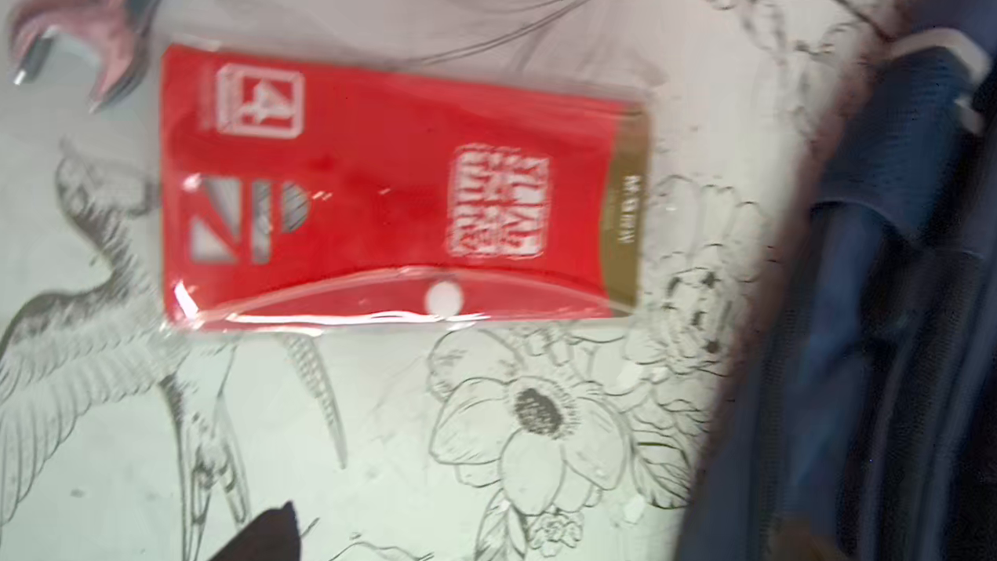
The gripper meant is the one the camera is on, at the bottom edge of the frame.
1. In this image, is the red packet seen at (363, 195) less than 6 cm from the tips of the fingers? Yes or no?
no
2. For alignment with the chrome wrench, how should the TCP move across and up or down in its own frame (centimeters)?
11.7 cm to the left and 7.5 cm up
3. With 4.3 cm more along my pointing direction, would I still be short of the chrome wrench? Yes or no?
yes
